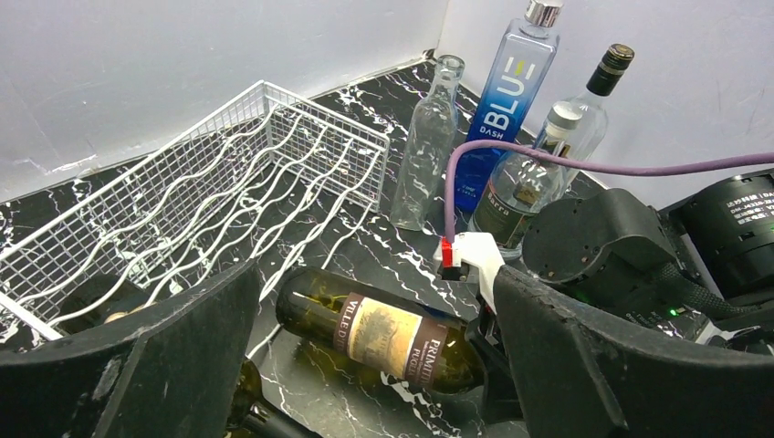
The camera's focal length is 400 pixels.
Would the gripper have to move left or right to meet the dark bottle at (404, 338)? Right
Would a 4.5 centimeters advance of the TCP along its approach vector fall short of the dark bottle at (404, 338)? Yes
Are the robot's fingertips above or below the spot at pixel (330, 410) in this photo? Above
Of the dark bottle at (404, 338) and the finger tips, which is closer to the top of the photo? The finger tips
